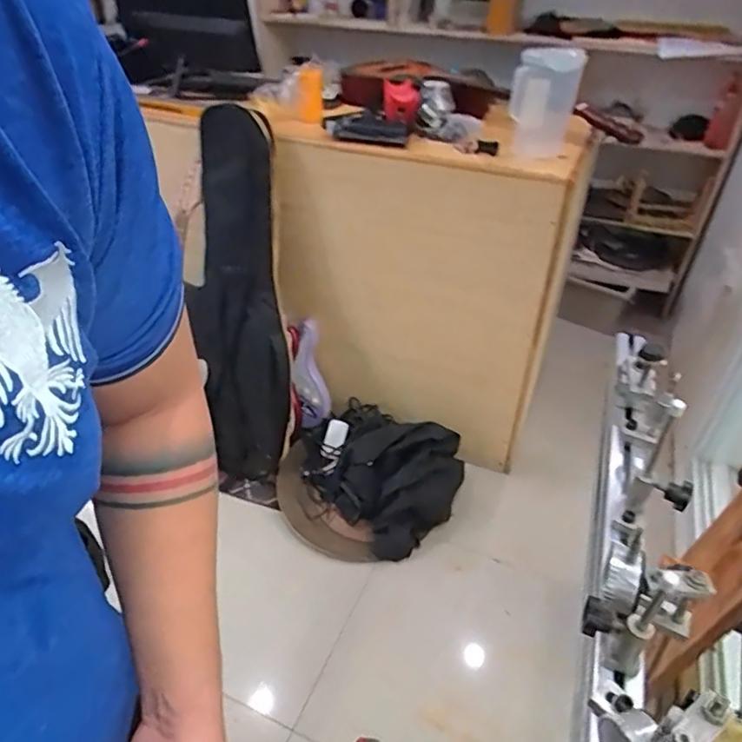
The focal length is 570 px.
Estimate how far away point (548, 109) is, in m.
1.26
